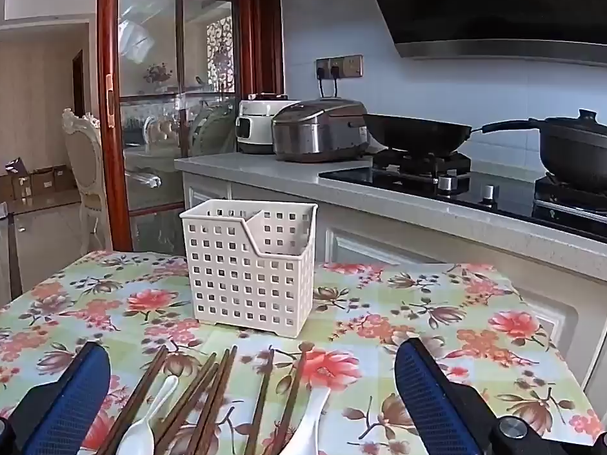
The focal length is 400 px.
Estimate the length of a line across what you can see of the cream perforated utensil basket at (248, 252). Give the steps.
Physical span ~ 16.2 cm
Edge pixels: (243, 326), (249, 201)
Apparent span = sqrt((249 - 243)**2 + (326 - 201)**2) = 125 px
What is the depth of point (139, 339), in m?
0.478
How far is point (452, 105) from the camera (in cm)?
115.0
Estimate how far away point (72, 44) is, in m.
5.086
